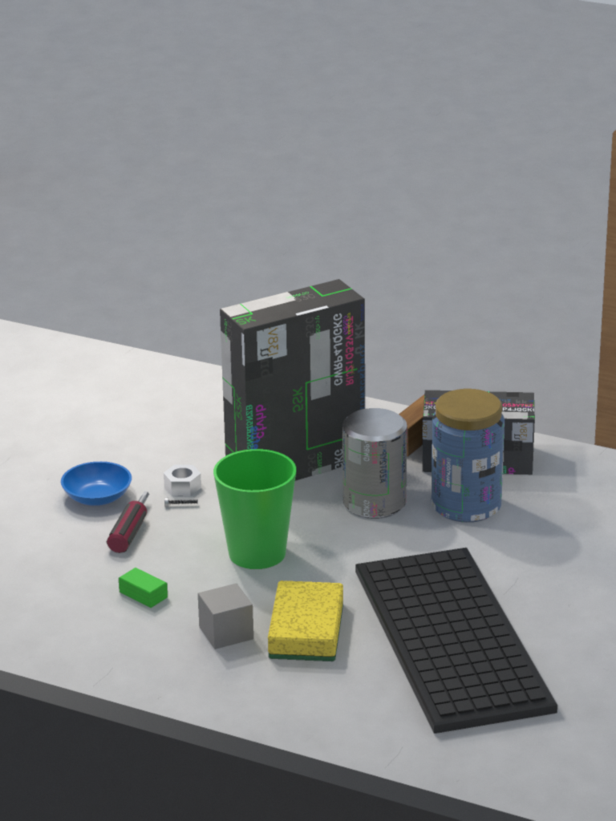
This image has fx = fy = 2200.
Prompt: depth from camera for the bolt @ x=179, y=502
Response: 258 cm

Prompt: farther from camera: the box @ x=293, y=374 or the spot at x=538, y=705?
Response: The box @ x=293, y=374

Prompt: What's the distance from my viewpoint to the jar @ x=468, y=455?
Response: 249 cm

Prompt: please estimate depth for the cup @ x=255, y=505
Response: 241 cm

